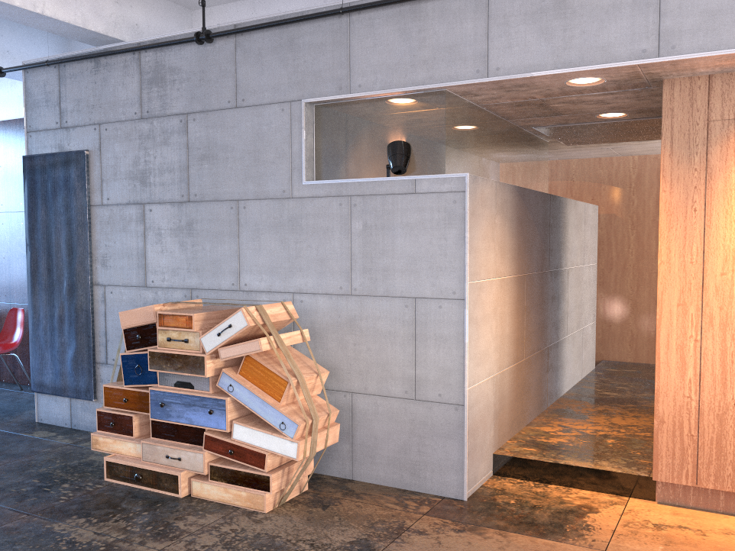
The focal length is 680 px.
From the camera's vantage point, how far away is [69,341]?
622 cm

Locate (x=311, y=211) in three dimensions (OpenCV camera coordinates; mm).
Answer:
(-403, -465, 4911)

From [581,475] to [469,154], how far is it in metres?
2.38

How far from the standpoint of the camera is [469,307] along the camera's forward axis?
4398mm

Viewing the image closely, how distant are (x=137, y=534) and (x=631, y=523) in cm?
293

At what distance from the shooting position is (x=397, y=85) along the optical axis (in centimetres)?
453

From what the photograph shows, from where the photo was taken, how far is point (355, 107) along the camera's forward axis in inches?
190

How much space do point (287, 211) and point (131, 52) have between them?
1.97m

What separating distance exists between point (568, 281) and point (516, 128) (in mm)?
1826

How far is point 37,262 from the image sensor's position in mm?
6397

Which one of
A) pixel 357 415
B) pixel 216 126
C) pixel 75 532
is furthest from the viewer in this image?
pixel 216 126

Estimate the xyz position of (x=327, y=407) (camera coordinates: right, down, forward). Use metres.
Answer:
(-0.27, 0.88, 4.51)

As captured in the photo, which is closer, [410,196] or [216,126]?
[410,196]

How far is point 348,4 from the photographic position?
4.69 m

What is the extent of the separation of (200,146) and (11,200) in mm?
4061

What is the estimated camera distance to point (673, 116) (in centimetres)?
413

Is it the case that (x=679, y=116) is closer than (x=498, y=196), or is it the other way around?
(x=679, y=116)

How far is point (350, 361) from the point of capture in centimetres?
480

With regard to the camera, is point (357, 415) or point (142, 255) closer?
point (357, 415)

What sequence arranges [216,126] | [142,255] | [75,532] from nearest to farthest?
[75,532] → [216,126] → [142,255]

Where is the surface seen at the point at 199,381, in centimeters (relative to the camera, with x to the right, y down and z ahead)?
(-113, 72, 459)

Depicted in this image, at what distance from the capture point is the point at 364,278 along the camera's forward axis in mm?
4719

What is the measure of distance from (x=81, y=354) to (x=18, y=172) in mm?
3168
